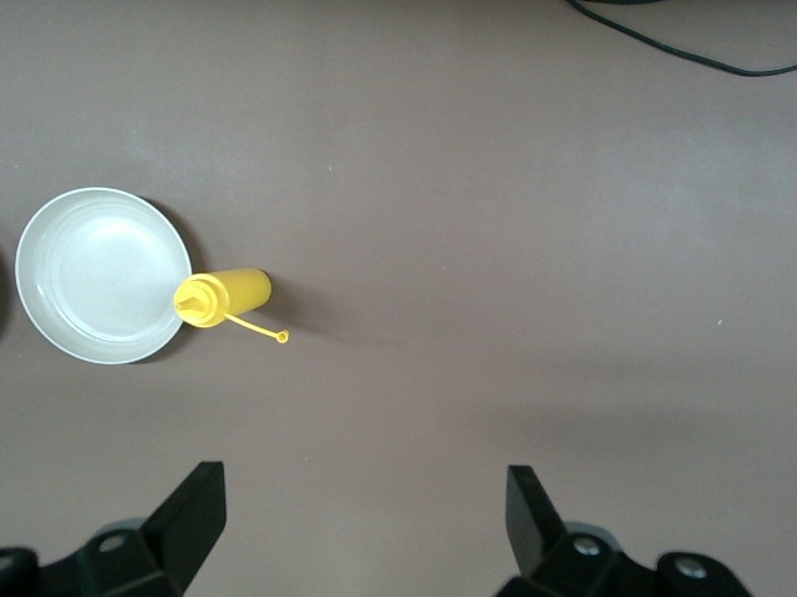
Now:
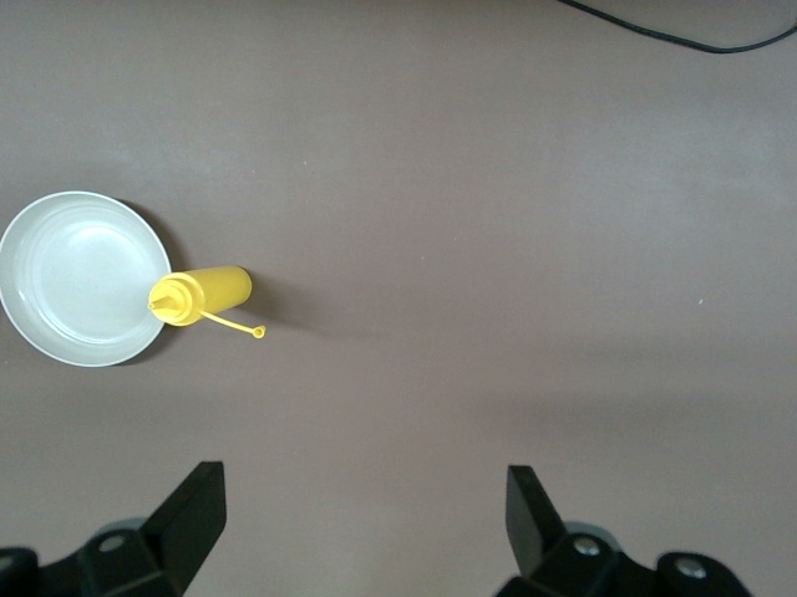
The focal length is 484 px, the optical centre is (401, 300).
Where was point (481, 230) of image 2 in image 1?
[503, 242]
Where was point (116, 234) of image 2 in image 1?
[137, 232]
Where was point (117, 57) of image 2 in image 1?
[147, 56]
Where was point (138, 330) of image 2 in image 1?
[155, 329]
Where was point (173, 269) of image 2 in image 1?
[194, 269]
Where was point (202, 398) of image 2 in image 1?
[215, 400]
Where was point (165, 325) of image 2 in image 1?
[183, 325]
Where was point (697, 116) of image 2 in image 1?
[723, 137]
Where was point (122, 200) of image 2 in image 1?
[146, 199]
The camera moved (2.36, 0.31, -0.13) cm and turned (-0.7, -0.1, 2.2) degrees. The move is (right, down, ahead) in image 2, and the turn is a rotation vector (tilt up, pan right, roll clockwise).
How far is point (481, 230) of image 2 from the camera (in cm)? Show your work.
Match in image 1: (503, 242)
Lens distortion: small
Corrected for the turn = (503, 242) rotated by (0.7, 0.1, -2.2) degrees = (502, 232)
Disparity in x = 502 - 481 = 21 px
Pixels from centre = 502 - 401 = 101 px
Depth = (focal length * move right - pixels from centre * move ahead) / disparity = (484 * 2.36 - 101 * (-0.13)) / 21 = (1142.24 - (-13.13)) / 21 = 1155.37 / 21 = 55.0 cm
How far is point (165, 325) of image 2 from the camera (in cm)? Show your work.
Match in image 1: (183, 325)
Lens distortion: small
Corrected for the turn = (183, 325) rotated by (0.7, 0.1, -2.2) degrees = (185, 327)
Disparity in x = 185 - 165 = 20 px
Pixels from centre = 185 - 401 = -216 px
Depth = (focal length * move right - pixels from centre * move ahead) / disparity = (484 * 2.36 - (-216) * (-0.13)) / 20 = (1142.24 - 28.08) / 20 = 1114.16 / 20 = 55.7 cm
